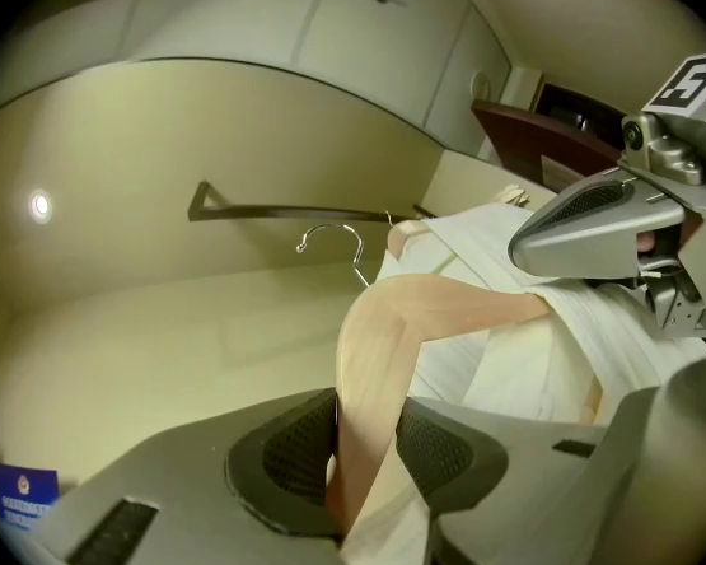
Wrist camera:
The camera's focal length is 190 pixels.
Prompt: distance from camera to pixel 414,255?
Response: Approximately 15.7 in

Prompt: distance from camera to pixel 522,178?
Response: Approximately 18.0 in

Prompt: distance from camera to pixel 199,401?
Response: Approximately 11.0 in

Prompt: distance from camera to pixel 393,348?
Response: Approximately 3.7 in

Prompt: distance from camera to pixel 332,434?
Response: Approximately 3.1 in

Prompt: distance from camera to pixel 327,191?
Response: Approximately 22.1 in

